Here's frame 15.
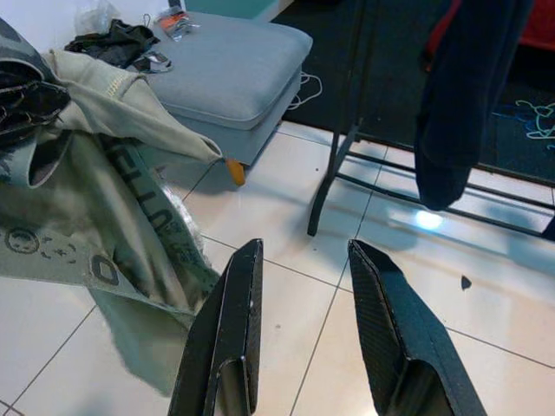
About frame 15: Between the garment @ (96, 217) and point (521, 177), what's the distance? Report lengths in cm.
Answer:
Approx. 125.8 cm.
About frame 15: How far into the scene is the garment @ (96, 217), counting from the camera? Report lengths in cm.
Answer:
Approx. 18.5 cm.
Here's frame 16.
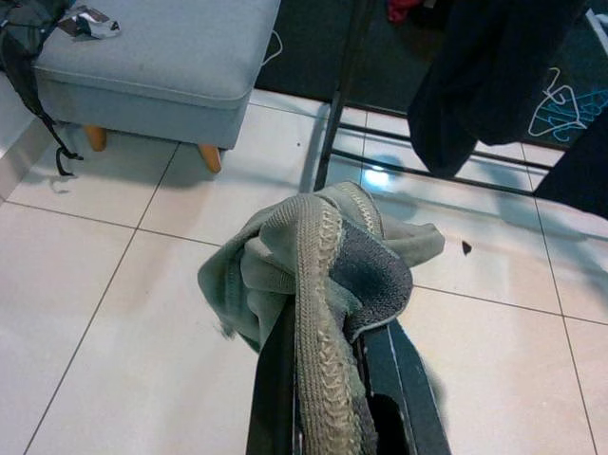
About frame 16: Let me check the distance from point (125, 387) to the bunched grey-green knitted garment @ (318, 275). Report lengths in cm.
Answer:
Approx. 79.2 cm.
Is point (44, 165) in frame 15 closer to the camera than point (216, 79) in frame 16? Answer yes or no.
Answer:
Yes.
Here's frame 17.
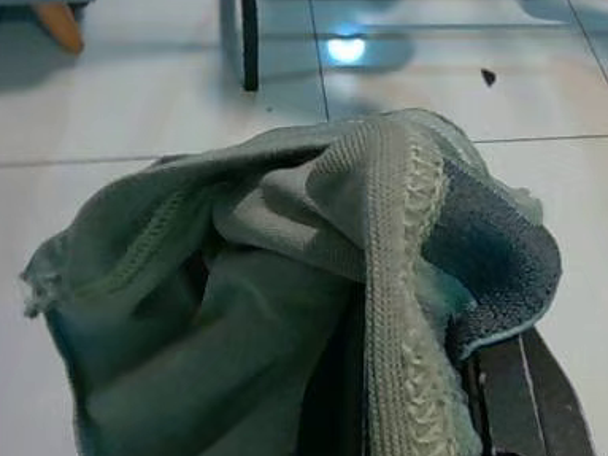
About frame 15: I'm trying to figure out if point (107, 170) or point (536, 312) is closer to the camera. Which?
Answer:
Point (107, 170).
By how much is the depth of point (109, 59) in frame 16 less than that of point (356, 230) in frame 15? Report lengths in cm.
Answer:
27.9 cm.
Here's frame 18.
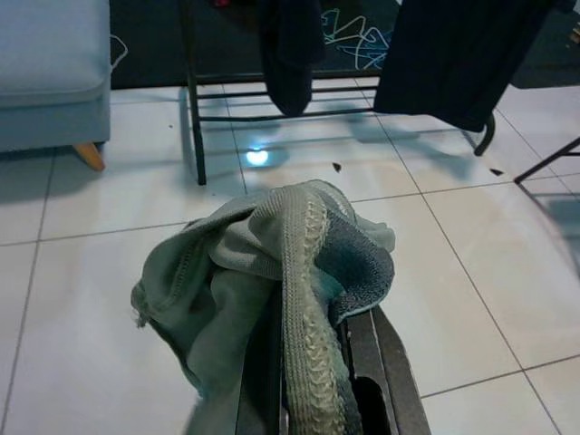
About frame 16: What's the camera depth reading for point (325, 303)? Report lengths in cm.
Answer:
Approx. 7.3 cm.
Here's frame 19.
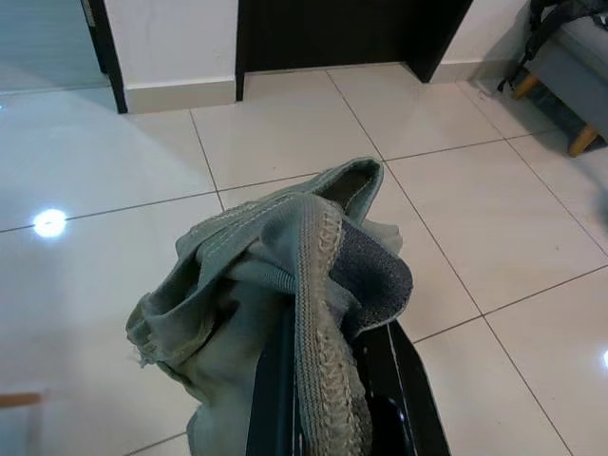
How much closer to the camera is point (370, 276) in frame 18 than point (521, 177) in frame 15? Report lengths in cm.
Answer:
101.3 cm.
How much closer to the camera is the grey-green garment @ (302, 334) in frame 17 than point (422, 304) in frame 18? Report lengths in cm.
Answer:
78.4 cm.
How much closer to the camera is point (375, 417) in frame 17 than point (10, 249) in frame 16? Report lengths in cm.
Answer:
76.8 cm.
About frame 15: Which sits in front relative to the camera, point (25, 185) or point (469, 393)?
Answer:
Point (469, 393).
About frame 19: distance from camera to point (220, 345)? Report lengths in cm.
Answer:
Approx. 12.2 cm.
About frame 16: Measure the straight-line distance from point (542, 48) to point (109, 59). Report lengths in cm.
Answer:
Approx. 73.0 cm.
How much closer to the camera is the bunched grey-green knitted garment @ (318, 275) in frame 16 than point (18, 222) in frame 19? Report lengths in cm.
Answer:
78.2 cm.
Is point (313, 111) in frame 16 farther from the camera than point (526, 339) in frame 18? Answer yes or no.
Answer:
Yes.
